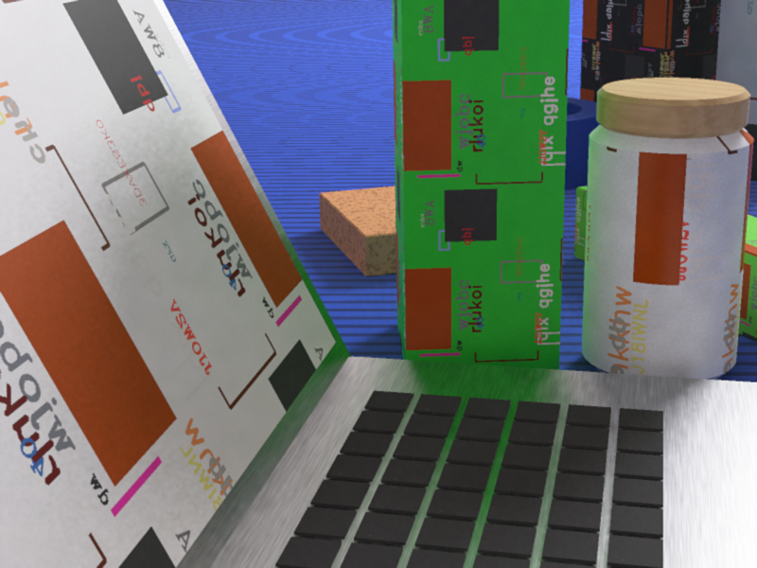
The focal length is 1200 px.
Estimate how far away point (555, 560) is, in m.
0.353
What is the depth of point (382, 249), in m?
0.650
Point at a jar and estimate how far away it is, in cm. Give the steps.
Position in the image: (666, 227)
Edge pixels: (656, 375), (675, 78)
Apparent size = sqrt((675 - 656)**2 + (375 - 78)**2) = 298 px
Actual size ~ 12.4 cm
Depth = focal length * actual size / apparent size = 1200 * 12.4 / 298 = 49.9 cm
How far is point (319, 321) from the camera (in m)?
0.496
